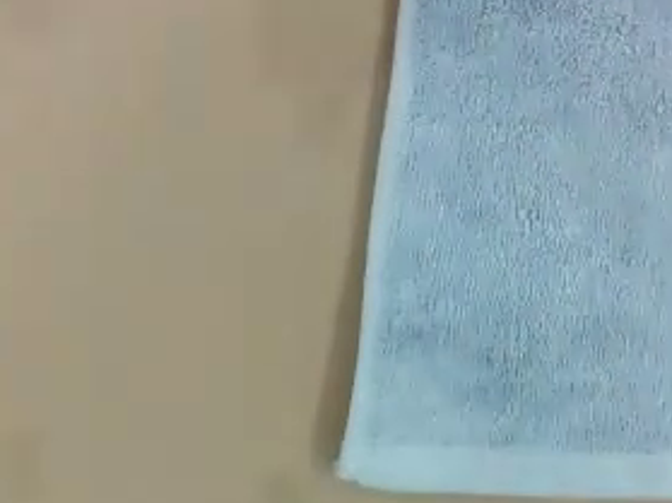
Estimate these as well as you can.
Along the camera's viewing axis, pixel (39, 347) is 25.7cm out.
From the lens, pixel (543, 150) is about 27.6cm away.
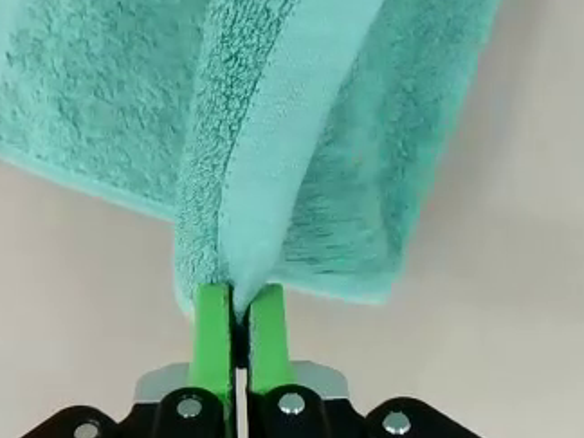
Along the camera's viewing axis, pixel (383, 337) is 26.4cm out.
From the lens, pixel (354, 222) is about 23.8cm away.
